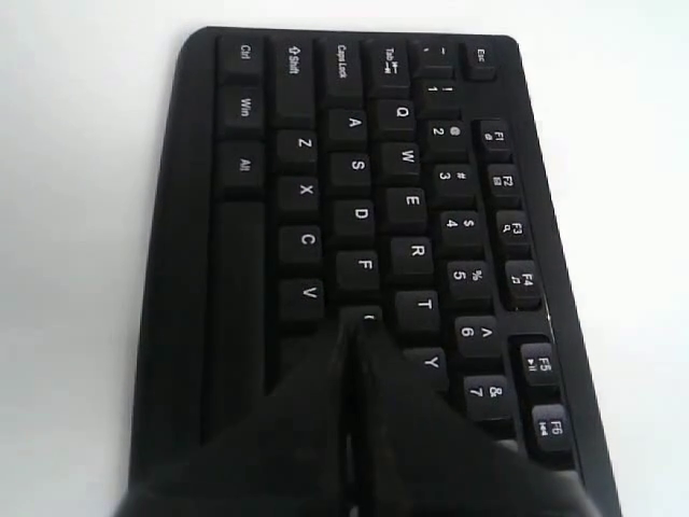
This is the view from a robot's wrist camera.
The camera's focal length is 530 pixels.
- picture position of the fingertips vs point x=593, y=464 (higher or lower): higher
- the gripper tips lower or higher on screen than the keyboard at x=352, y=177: lower
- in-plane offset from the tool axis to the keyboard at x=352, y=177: right 3mm / up 27mm
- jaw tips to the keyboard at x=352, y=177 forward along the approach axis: 84mm
